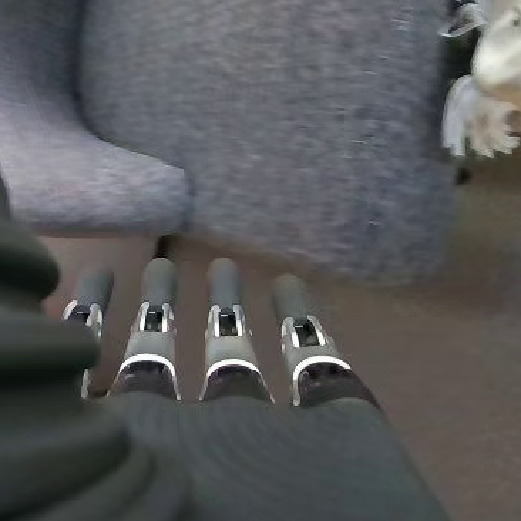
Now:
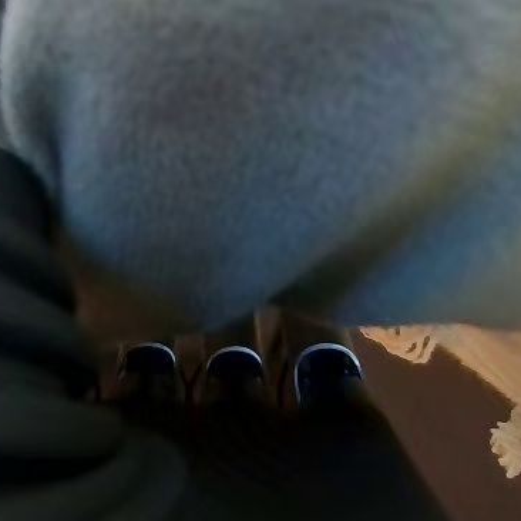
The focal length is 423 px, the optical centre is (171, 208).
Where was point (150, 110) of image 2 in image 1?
out of view
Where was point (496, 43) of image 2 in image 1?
out of view
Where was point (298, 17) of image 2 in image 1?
out of view
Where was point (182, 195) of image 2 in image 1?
out of view
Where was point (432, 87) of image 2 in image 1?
out of view
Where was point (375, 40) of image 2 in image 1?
out of view
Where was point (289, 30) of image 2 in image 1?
out of view
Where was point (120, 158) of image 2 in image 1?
out of view
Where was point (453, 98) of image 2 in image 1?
out of view
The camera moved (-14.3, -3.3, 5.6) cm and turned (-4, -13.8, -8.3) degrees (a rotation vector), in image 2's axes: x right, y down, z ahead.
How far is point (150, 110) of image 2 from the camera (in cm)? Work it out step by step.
Match in image 1: out of view, so can't triangulate
Estimated depth ≈ 6.4 cm
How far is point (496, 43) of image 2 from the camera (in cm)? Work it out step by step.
Match in image 1: out of view, so can't triangulate
Estimated depth ≈ 5.6 cm
